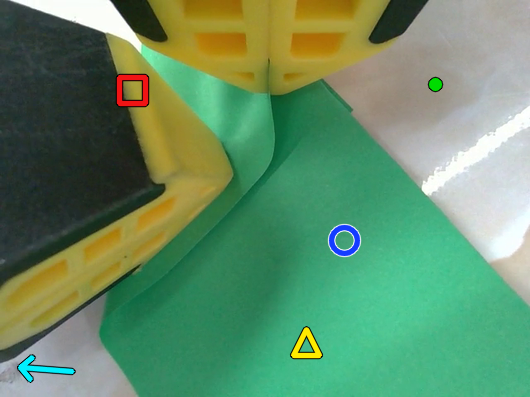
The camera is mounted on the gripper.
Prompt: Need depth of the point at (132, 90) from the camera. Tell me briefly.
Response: The depth is 5.4 centimetres.

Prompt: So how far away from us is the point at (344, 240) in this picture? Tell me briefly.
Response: 8.2 centimetres, roughly.

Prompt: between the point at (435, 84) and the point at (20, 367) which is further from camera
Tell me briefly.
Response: The farther one is the point at (20, 367).

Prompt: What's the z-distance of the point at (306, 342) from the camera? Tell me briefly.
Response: It's about 8.2 centimetres away.

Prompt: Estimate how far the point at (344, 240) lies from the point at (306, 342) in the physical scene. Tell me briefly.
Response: Approximately 2.7 centimetres.

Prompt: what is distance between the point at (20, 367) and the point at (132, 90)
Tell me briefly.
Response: 10.8 centimetres

